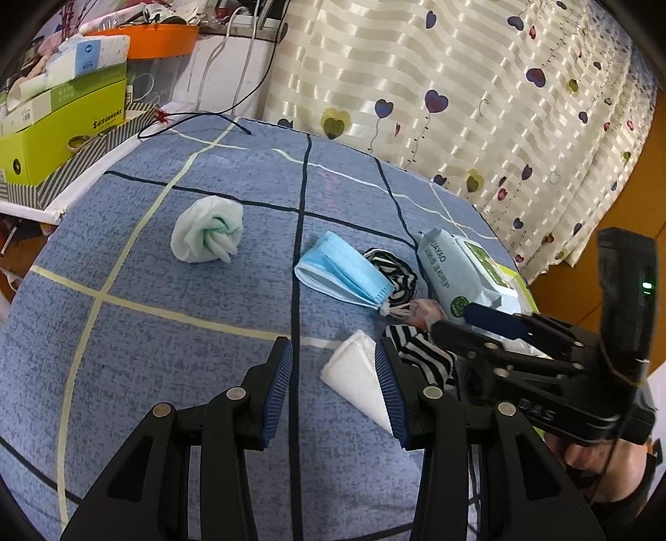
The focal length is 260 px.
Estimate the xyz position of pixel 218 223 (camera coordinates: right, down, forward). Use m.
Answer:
(-0.086, -0.042, 0.180)

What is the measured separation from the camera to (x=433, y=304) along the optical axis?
0.218m

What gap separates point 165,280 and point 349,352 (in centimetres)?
15.7

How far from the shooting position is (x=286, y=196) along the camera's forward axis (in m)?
0.307

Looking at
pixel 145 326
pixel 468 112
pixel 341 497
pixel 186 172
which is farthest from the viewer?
pixel 468 112

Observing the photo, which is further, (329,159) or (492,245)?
(492,245)

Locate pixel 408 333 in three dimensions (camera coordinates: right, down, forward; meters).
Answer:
(0.063, 0.044, 0.198)

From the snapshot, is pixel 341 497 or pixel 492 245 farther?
pixel 492 245

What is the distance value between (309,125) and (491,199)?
65.5cm

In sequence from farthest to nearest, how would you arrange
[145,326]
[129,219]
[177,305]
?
[129,219] > [177,305] > [145,326]

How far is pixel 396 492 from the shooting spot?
5.36 inches

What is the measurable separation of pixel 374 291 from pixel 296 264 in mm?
73

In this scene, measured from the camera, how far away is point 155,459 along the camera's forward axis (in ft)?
0.139

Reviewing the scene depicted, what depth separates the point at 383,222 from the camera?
1.179 feet

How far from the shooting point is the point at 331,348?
20.1cm

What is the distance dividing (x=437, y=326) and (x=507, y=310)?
0.453ft

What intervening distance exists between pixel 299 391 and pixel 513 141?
0.824 metres

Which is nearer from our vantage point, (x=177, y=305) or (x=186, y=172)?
(x=177, y=305)

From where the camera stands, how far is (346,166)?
447 mm

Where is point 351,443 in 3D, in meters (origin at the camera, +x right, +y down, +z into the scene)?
(0.014, 0.116, 0.154)

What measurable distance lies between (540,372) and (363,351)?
0.126 meters

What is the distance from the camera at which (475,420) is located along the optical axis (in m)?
0.065

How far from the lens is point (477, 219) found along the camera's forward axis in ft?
1.895
